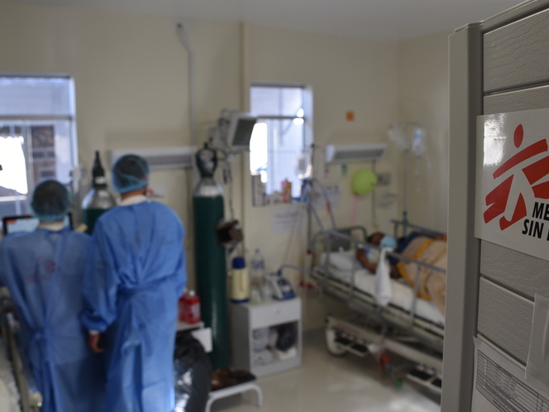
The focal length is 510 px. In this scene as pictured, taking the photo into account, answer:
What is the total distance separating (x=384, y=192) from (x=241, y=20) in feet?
7.76

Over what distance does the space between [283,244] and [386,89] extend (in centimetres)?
199

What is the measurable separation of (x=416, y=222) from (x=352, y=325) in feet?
4.91

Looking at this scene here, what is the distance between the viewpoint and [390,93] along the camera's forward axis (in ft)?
17.7

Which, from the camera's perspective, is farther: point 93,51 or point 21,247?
point 93,51

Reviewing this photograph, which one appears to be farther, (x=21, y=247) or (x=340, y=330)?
(x=340, y=330)

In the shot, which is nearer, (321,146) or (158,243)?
(158,243)

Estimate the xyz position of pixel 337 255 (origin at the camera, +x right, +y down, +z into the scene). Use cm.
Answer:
(57, 45, 466)

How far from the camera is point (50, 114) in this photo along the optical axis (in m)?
3.78

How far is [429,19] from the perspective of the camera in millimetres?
4360

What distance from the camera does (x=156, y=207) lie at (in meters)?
3.05

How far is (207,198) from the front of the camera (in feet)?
13.3

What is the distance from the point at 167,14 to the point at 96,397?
2.88 m

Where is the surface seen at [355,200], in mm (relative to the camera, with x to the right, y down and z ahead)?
(828, -55, 5267)

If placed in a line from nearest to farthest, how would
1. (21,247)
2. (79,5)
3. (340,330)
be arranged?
(21,247), (79,5), (340,330)

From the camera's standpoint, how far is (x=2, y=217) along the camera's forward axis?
12.1 ft

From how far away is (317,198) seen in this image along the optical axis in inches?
198

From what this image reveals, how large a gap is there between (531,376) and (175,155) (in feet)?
11.9

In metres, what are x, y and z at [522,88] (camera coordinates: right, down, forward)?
(0.34, -0.16, 0.72)

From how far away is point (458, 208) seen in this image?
2.90ft

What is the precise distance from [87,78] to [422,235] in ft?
10.3

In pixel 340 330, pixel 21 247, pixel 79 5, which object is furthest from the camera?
pixel 340 330

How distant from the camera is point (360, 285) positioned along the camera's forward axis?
4.28 m
